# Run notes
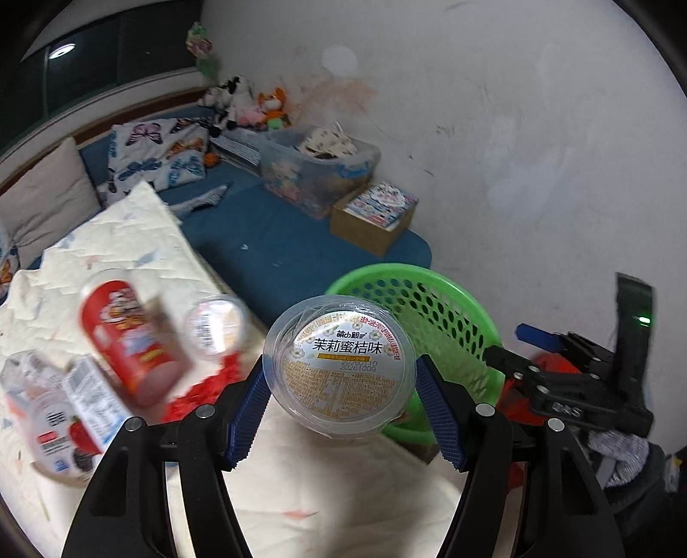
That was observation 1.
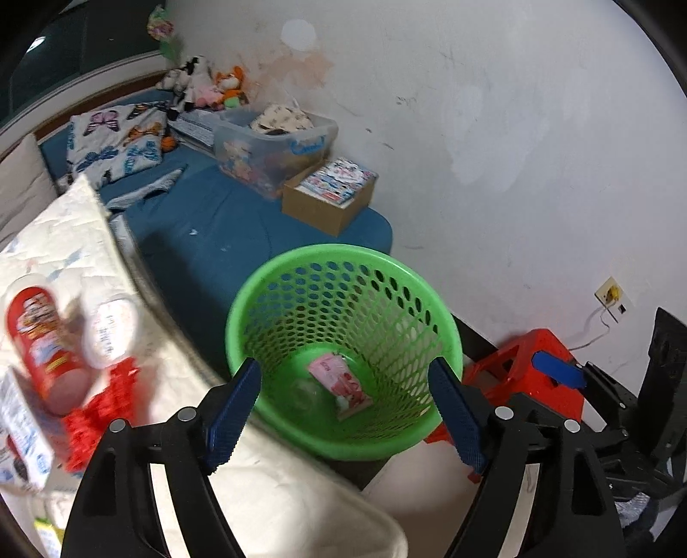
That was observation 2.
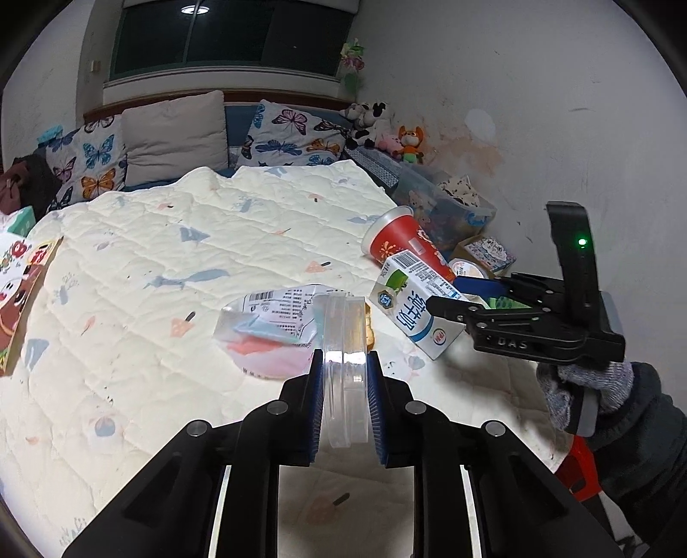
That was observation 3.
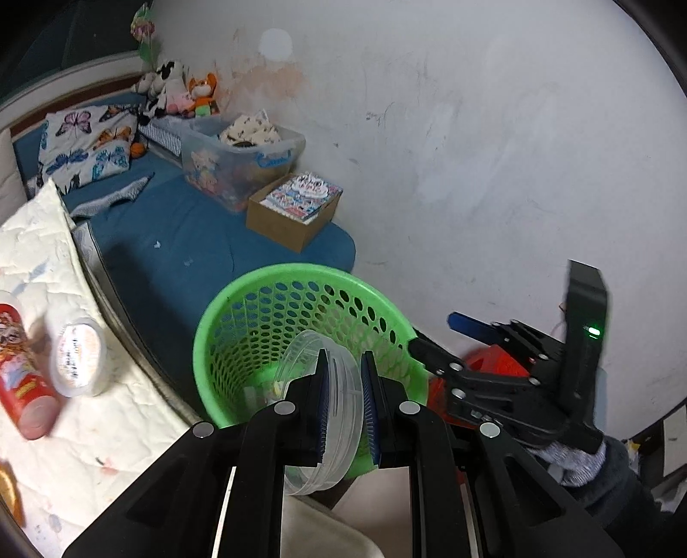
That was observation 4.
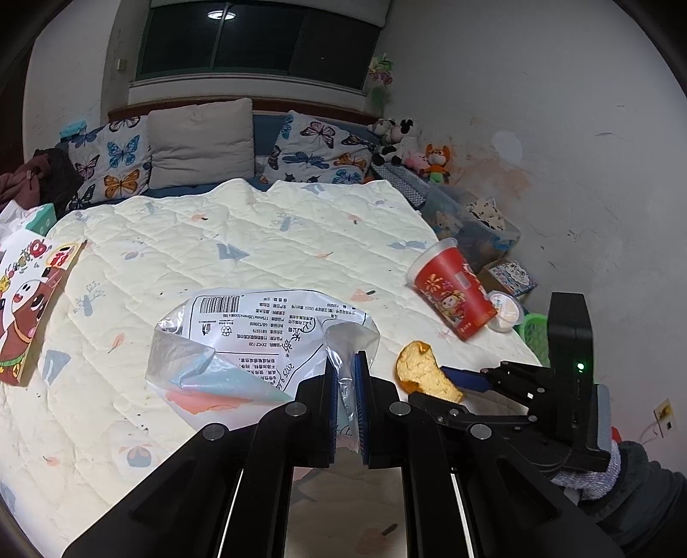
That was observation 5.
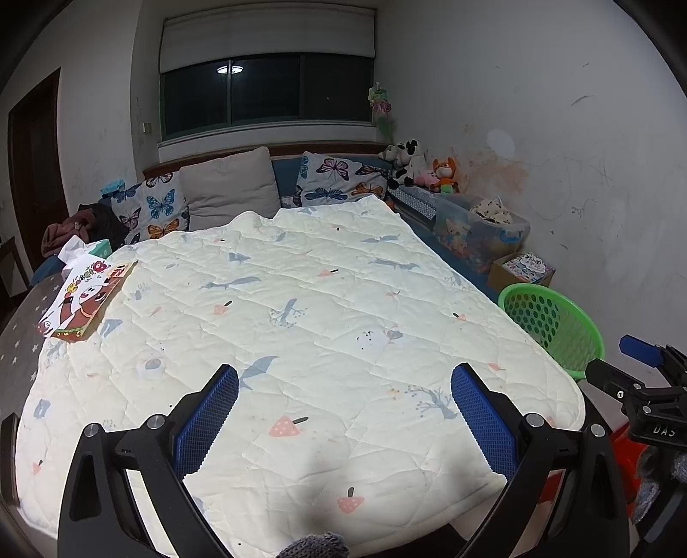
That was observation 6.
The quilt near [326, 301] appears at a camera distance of 15 in.
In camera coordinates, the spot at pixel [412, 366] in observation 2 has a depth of 15 in.
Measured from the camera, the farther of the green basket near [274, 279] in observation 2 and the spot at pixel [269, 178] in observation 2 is the spot at pixel [269, 178] in observation 2.
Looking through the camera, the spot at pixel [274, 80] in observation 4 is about 29 in away.
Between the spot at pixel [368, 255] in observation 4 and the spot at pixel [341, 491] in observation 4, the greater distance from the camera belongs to the spot at pixel [368, 255] in observation 4.
